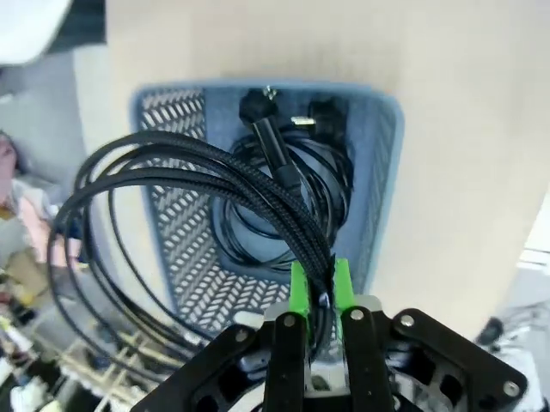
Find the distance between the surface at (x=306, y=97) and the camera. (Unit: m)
roughly 0.321 metres
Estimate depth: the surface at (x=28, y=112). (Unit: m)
roughly 1.681 metres
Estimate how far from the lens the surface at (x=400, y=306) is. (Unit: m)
roughly 0.424 metres
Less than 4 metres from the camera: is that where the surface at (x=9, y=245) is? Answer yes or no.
yes
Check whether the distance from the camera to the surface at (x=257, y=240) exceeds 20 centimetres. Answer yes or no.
yes
